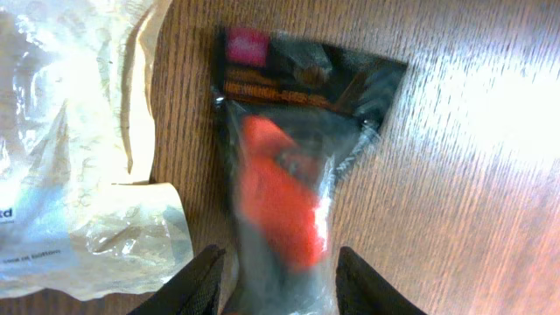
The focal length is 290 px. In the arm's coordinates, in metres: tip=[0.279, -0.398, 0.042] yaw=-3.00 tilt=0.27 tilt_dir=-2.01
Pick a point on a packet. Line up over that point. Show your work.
Packet: pixel (304, 92)
Where the gripper would land: (268, 225)
Gap right in the image ≈ 0.018 m
Gap up in the image ≈ 0.056 m
Image right, in the arm's axes = (cos(yaw), sin(yaw)) = (cos(-3.00), sin(-3.00)) = (-0.990, -0.141)
Image up, in the arm's axes = (-sin(yaw), cos(yaw)) = (0.141, -0.990)
Move = gap right · image right + gap up · image up = 0.018 · (-0.990, -0.141) + 0.056 · (0.141, -0.990) = (-0.010, -0.058) m
Target = tip + move = (0.279, -0.398) + (-0.010, -0.058) = (0.269, -0.456) m
Length of the move = √((-0.010)² + (-0.058)²) = 0.059 m
Lined up before the move (within 0.02 m)? 0.059 ≥ 0.02, so no
